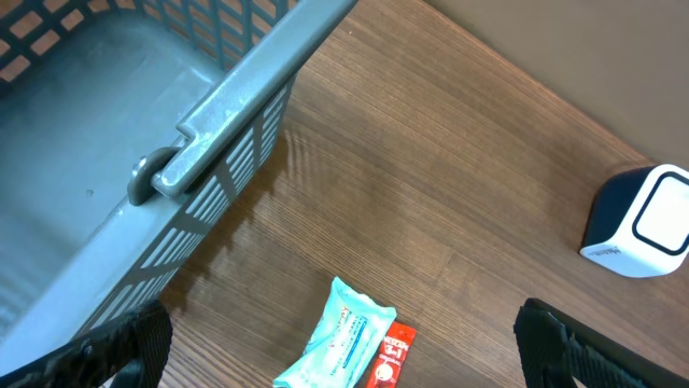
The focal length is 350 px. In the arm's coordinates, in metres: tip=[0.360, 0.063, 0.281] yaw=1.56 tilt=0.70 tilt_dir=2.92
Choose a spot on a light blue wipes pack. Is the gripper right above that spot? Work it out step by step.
Light blue wipes pack: pixel (355, 322)
Spot straight below the gripper: (295, 286)
Error right in the image: about 0.062 m
Error up in the image: about -0.035 m
Image right, in the arm's axes = (cos(yaw), sin(yaw)) = (cos(1.56), sin(1.56)) = (0.011, 1.000)
Image up, in the arm's axes = (-sin(yaw), cos(yaw)) = (-1.000, 0.011)
Move = error right * image right + error up * image up = 0.062 * (0.011, 1.000) + (-0.035) * (-1.000, 0.011) = (0.036, 0.062) m
Target = tip + move = (0.360, 0.063) + (0.036, 0.062) = (0.396, 0.125) m
Length of the move = sqrt(0.036^2 + 0.062^2) = 0.072 m
Lined up (within 0.02 m)? 0.072 >= 0.02, so no
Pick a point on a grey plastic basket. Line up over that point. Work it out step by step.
Grey plastic basket: pixel (115, 77)
Spot straight below the gripper: (295, 286)
Error right in the image: about -0.198 m
Error up in the image: about 0.213 m
Image right, in the arm's axes = (cos(yaw), sin(yaw)) = (cos(1.56), sin(1.56)) = (0.011, 1.000)
Image up, in the arm's axes = (-sin(yaw), cos(yaw)) = (-1.000, 0.011)
Move = error right * image right + error up * image up = -0.198 * (0.011, 1.000) + 0.213 * (-1.000, 0.011) = (-0.215, -0.196) m
Target = tip + move = (0.360, 0.063) + (-0.215, -0.196) = (0.145, -0.133) m
Length of the move = sqrt((-0.215)^2 + (-0.196)^2) = 0.291 m
Lined up before the move (within 0.02 m)? 0.291 >= 0.02, so no
